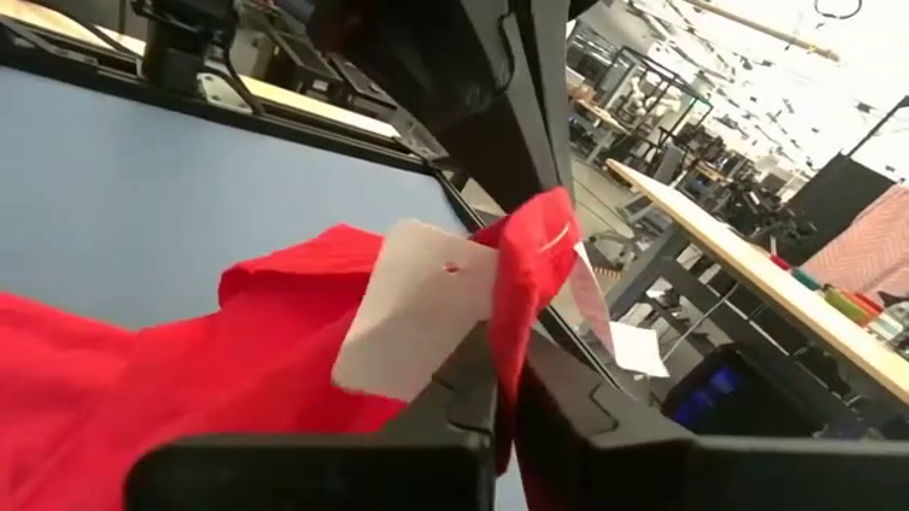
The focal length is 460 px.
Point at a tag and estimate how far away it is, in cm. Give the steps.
Position in the image: (428, 298)
Endpoints: (389, 397), (454, 236)
Size in pixels = √((454 - 389)² + (397 - 236)²) = 174 px
Actual size ≈ 4.2 cm
Depth = focal length · actual size / size in pixels = 460 · 4.2 / 174 = 11.1 cm
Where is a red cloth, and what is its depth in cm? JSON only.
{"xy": [111, 389], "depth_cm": 23.4}
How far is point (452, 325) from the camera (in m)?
0.109
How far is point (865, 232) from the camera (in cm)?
373.7
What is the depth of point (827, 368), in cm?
225.9
